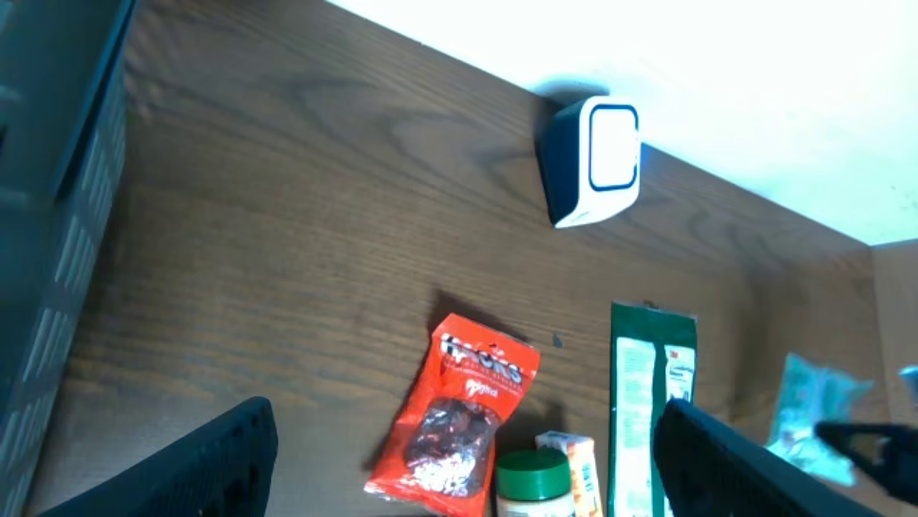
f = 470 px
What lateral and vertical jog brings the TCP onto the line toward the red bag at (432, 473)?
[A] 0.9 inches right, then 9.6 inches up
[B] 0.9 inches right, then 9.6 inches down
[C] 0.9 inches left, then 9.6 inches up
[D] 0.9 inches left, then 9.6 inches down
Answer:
[D]
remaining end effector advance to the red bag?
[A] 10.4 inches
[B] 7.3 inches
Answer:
[B]
